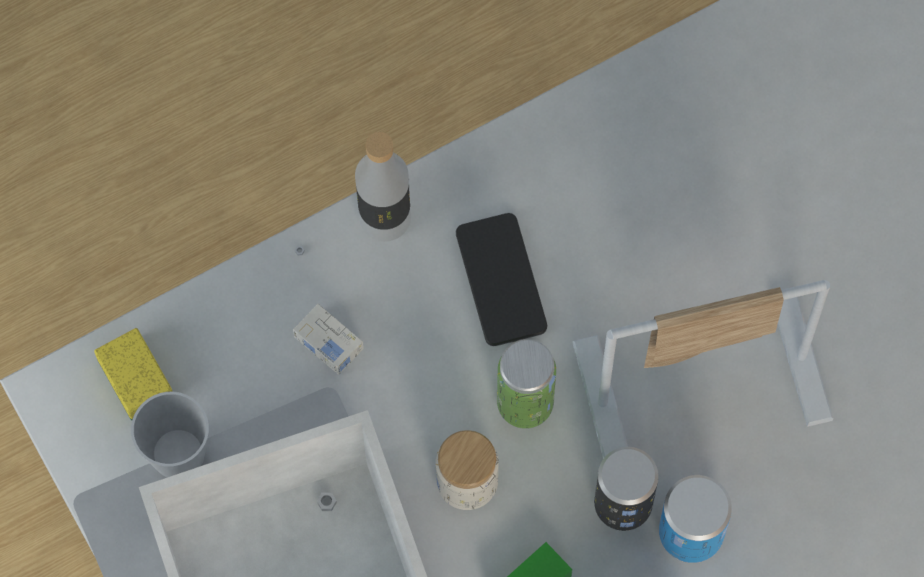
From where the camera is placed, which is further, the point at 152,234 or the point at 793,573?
the point at 152,234

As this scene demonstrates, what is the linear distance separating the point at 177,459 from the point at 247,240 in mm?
839

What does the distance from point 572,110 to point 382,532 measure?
55.7 cm

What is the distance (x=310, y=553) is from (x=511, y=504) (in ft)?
0.763

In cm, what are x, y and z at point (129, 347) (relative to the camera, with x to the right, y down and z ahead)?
(-37.8, 6.7, 352.9)

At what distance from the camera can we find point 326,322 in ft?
11.624

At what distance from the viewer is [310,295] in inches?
141.12

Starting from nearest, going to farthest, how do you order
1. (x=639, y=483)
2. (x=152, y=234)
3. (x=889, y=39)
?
(x=639, y=483) → (x=889, y=39) → (x=152, y=234)

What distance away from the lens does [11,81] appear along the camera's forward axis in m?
4.393

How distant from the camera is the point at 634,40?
4.409 metres

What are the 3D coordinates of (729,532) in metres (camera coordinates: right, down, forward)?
(0.301, 0.275, 3.491)

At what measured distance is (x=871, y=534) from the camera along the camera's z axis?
11.449ft

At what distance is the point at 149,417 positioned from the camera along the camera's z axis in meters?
3.467

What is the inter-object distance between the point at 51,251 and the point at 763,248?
116.2cm

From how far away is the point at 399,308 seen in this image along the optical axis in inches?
140.90

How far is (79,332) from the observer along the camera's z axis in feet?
14.016

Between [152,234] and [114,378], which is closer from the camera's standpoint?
[114,378]
